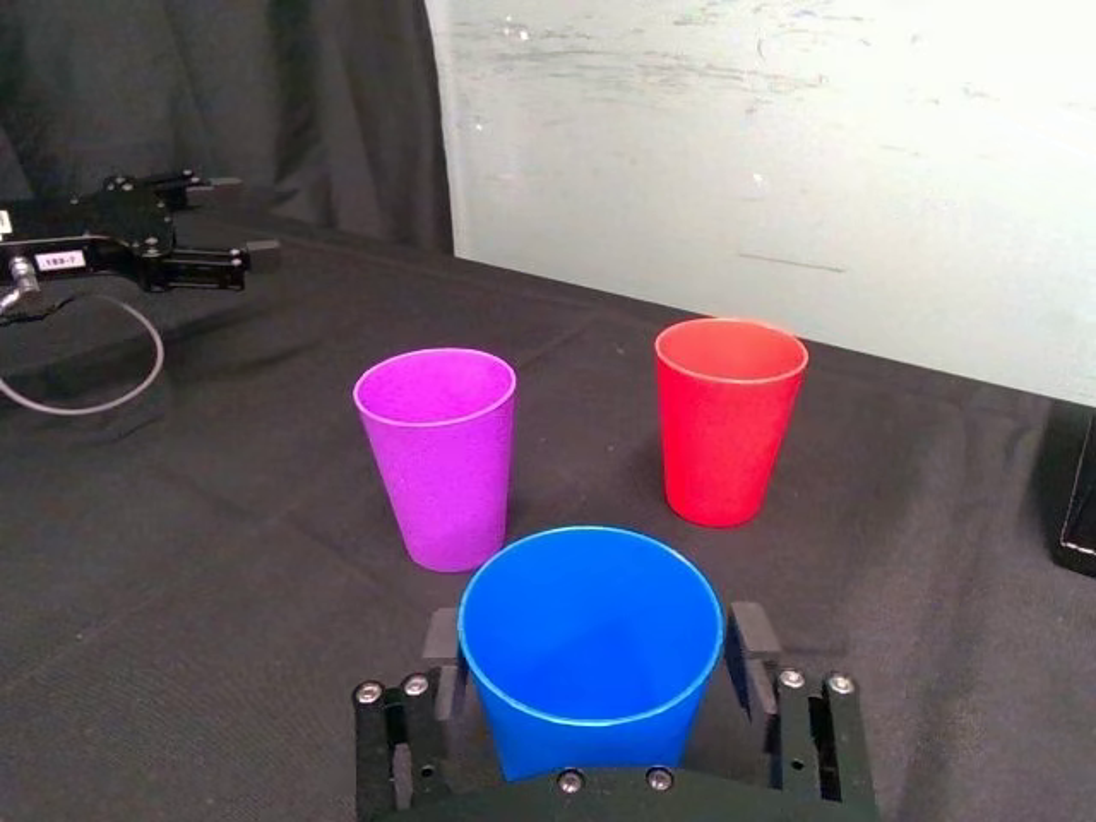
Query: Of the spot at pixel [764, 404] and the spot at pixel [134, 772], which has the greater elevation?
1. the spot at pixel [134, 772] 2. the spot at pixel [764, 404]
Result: 2.
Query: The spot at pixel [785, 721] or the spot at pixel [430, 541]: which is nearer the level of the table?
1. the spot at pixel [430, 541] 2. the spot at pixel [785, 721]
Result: 1.
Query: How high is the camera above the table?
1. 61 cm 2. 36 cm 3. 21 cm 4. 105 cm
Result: 3.
